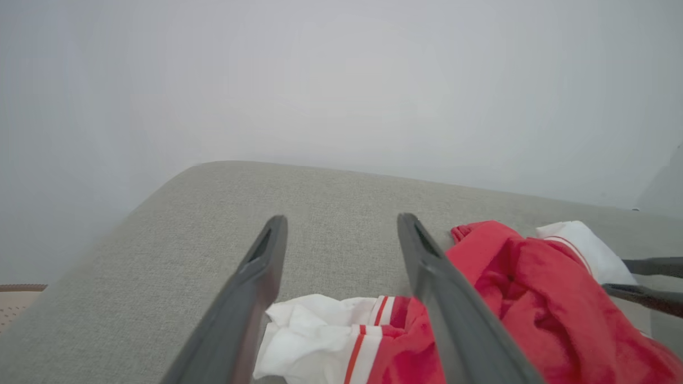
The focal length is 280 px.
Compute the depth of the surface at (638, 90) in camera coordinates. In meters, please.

0.518

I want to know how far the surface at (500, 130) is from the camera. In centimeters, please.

58.1

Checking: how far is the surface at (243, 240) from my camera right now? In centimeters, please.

32.8

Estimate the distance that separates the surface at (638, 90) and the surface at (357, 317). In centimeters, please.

72.5

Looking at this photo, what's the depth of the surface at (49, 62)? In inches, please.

21.4

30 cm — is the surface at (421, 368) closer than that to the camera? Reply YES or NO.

YES

